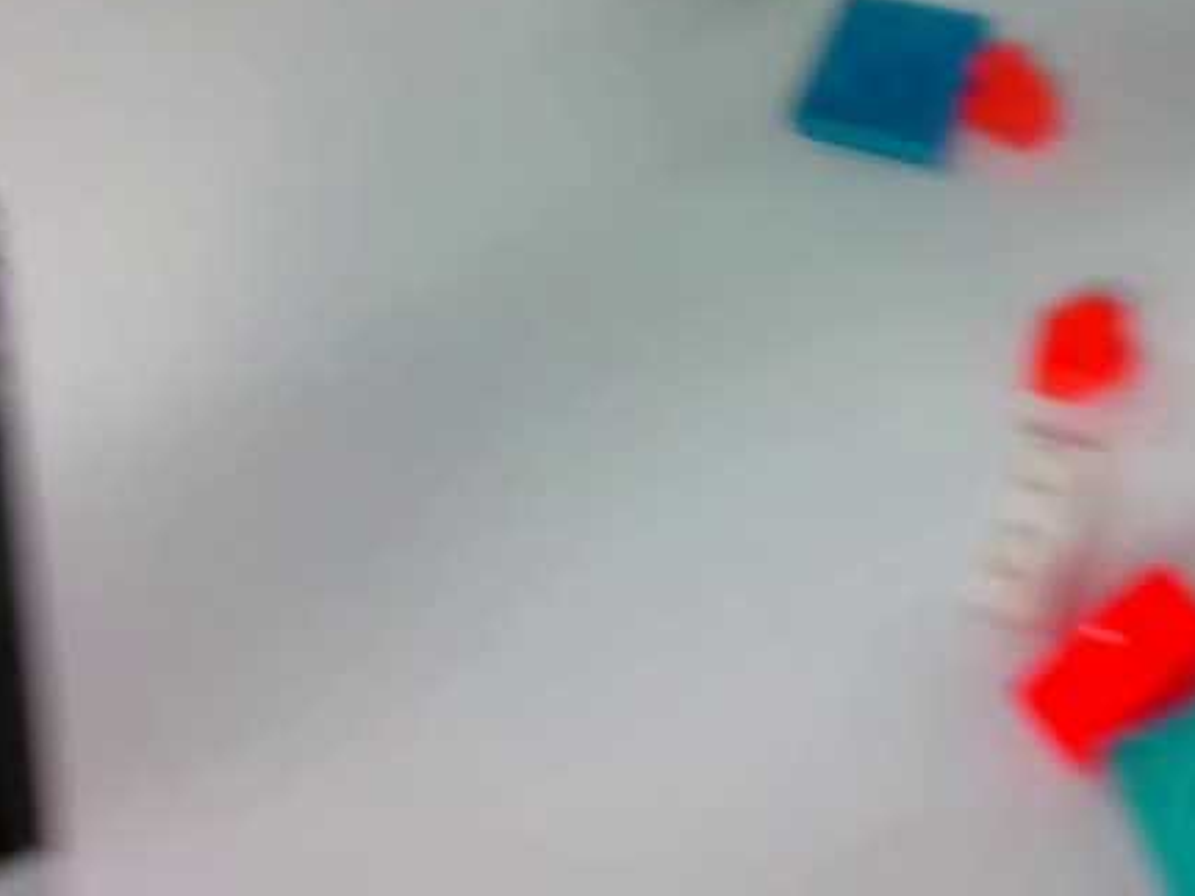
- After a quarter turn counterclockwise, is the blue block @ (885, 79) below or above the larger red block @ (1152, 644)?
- Below
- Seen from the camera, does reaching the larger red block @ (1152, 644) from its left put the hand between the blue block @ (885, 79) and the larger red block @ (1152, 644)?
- Yes
